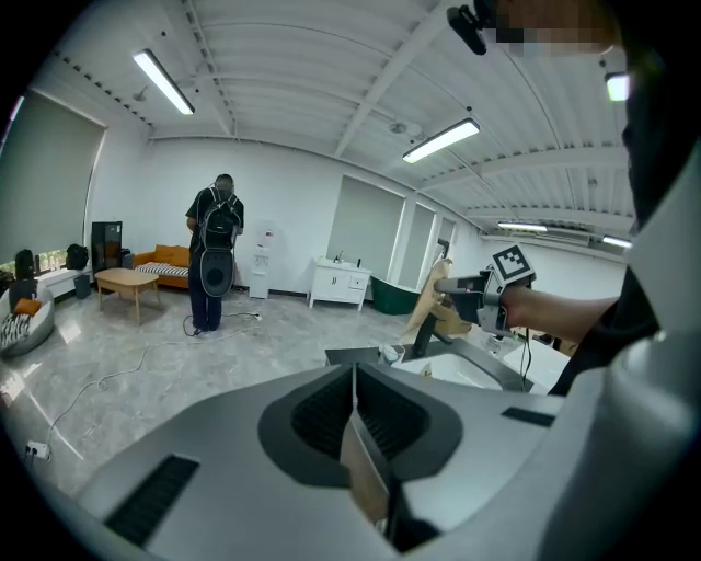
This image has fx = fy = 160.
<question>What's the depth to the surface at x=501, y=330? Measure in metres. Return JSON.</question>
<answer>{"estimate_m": 0.22}</answer>
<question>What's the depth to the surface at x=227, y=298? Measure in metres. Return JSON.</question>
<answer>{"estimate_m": 2.23}</answer>
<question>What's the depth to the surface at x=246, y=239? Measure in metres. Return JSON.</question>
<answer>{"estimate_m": 2.56}</answer>
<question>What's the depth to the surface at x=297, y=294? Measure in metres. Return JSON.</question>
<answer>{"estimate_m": 3.10}</answer>
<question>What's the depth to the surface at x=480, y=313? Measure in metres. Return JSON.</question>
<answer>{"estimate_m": 0.26}</answer>
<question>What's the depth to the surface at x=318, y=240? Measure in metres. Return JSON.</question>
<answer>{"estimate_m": 3.00}</answer>
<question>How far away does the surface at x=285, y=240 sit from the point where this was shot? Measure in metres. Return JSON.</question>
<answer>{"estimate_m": 2.80}</answer>
